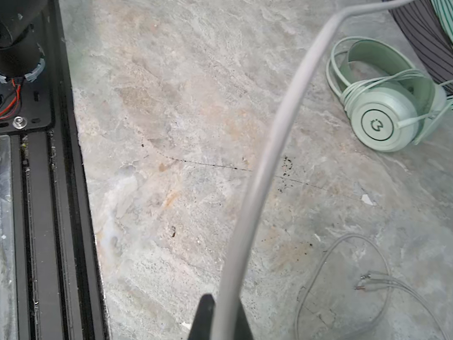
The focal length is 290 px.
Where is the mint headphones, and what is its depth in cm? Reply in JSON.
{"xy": [397, 105], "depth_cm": 43.0}
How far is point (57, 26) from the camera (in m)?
0.452
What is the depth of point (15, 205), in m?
0.337
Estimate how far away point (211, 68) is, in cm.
49.5
